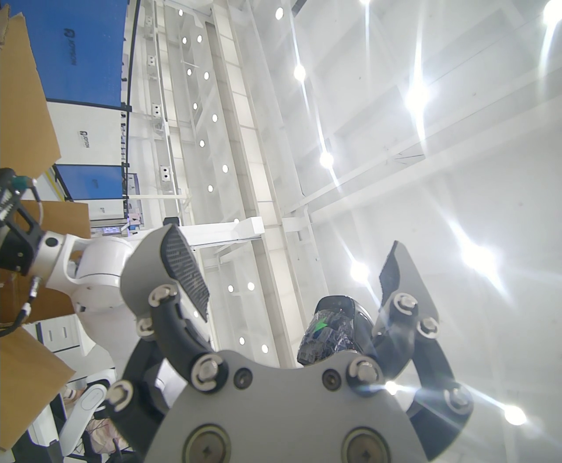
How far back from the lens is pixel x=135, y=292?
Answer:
80 millimeters
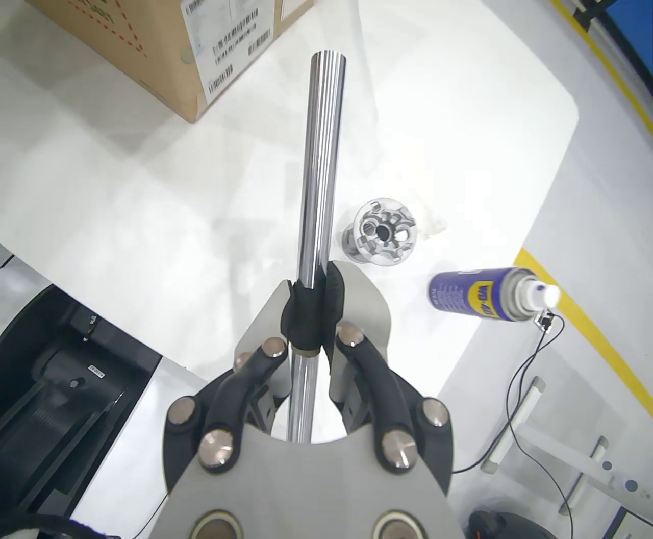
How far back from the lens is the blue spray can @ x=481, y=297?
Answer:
207 millimeters
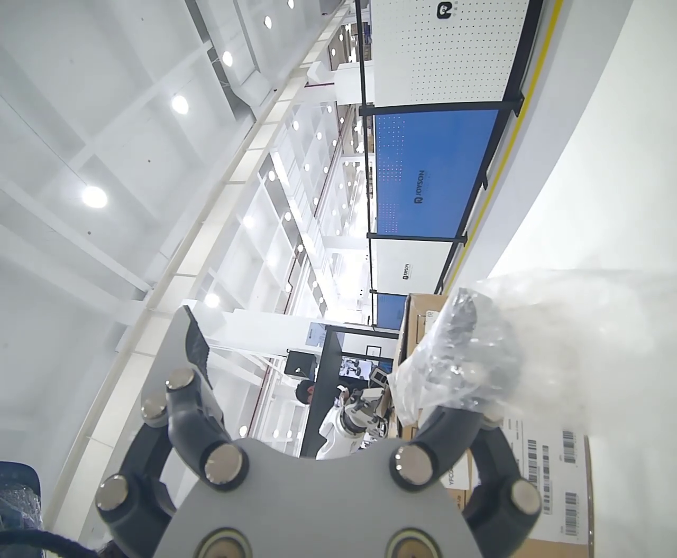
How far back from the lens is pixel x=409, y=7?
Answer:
1383 millimeters
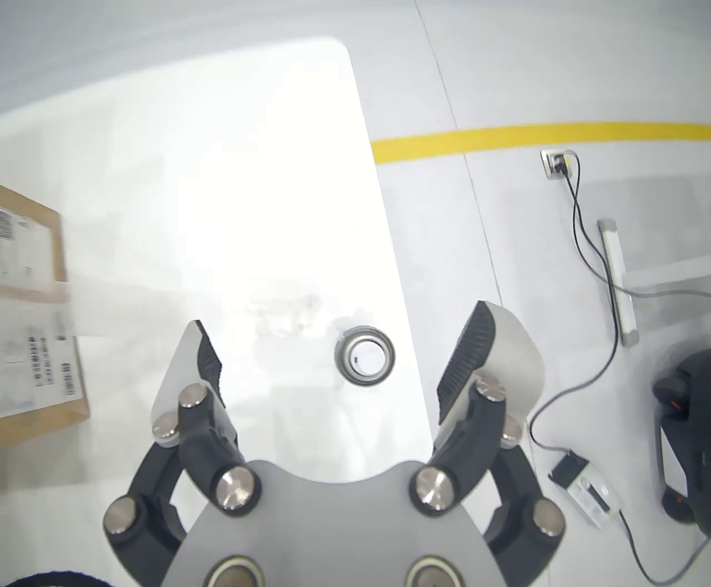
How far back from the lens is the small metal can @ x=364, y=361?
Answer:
180 millimeters
